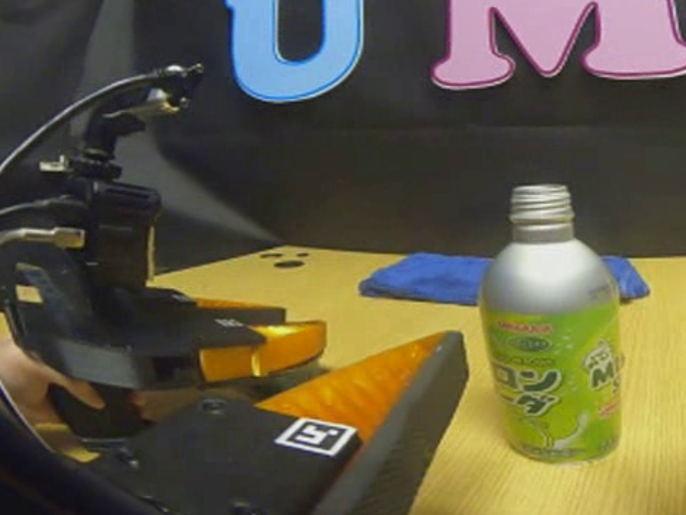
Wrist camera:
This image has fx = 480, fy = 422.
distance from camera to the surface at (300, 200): 85 cm.
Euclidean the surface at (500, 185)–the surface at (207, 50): 58 cm.
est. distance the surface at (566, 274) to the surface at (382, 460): 13 cm.
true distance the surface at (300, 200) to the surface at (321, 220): 6 cm.
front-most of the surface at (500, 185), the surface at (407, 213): The surface at (500, 185).
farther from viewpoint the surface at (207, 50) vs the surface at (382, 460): The surface at (207, 50).
